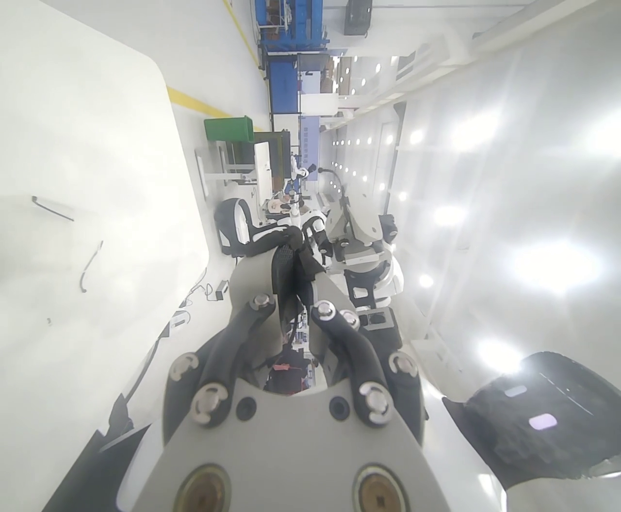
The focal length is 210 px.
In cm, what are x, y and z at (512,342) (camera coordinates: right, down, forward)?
(347.1, 143.3, 352.1)

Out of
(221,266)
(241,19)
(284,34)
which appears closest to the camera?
(221,266)

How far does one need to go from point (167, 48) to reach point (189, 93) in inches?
13.23

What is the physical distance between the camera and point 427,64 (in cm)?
437.6

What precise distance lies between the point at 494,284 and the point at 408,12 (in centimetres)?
514.1

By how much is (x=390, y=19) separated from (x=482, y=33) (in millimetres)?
1598

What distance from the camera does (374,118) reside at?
6565mm

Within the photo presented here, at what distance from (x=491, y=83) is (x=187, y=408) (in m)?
5.780

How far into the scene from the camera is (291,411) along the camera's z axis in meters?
0.061

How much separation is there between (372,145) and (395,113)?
3.288 feet

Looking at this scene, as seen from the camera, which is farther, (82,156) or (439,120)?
(439,120)

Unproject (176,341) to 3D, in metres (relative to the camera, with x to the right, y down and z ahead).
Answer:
(-0.974, 0.694, 1.723)

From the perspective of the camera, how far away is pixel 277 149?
9.185 ft

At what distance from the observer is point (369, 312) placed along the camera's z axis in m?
0.238

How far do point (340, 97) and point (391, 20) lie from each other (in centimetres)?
221.3

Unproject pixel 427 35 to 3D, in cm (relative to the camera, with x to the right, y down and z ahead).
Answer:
(244.5, -415.8, 410.2)

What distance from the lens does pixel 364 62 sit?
572.8 centimetres

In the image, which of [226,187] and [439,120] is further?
[439,120]

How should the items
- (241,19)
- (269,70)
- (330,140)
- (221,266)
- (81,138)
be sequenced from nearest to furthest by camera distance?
(81,138) < (221,266) < (241,19) < (269,70) < (330,140)

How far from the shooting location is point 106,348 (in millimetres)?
388

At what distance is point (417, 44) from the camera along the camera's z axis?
13.951 feet

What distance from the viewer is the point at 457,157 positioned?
14.111ft

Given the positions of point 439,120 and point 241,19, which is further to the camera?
point 439,120
